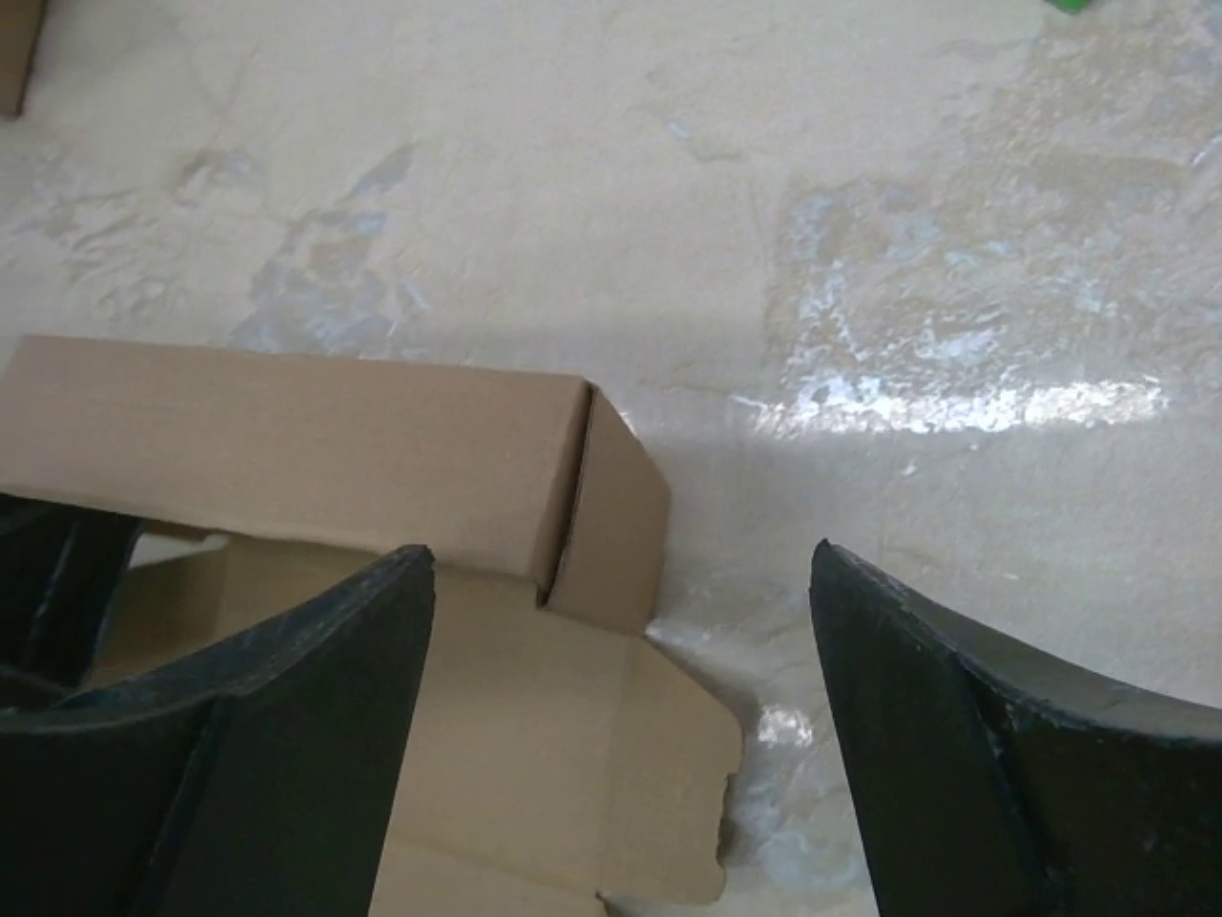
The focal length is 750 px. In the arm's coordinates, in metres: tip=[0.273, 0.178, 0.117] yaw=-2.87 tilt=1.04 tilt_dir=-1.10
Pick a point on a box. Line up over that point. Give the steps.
Box: pixel (569, 763)
Spot straight below the gripper: (724, 562)
Offset right in the picture ≈ -0.055 m
Offset up in the picture ≈ -0.068 m
Picture right, in the arm's axes = (cos(yaw), sin(yaw)) = (cos(-2.87), sin(-2.87)) = (-0.963, -0.268)
Picture up, in the arm's axes = (-sin(yaw), cos(yaw)) = (0.268, -0.963)
Move = offset right · picture right + offset up · picture up = -0.055 · (-0.963, -0.268) + (-0.068) · (0.268, -0.963) = (0.035, 0.080) m
New position = tip + move = (0.273, 0.178) + (0.035, 0.080) = (0.308, 0.258) m
Length of the move = √(0.035² + 0.080²) = 0.087 m
Lined up already (within 0.02 m)? 0.087 ≥ 0.02, so no
